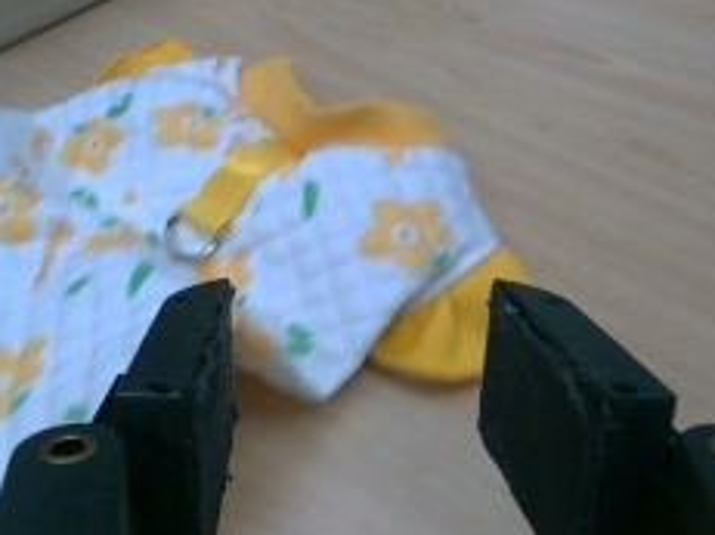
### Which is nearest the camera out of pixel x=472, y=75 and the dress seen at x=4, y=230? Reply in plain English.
Depth-wise, of pixel x=472, y=75 and the dress seen at x=4, y=230, the nearer is the dress seen at x=4, y=230.

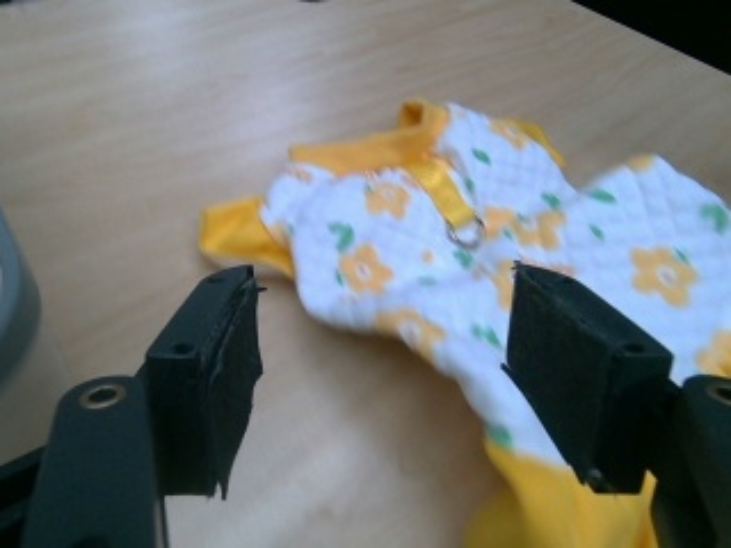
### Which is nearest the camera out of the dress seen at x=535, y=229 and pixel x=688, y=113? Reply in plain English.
Depth-wise, of the dress seen at x=535, y=229 and pixel x=688, y=113, the nearer is the dress seen at x=535, y=229.

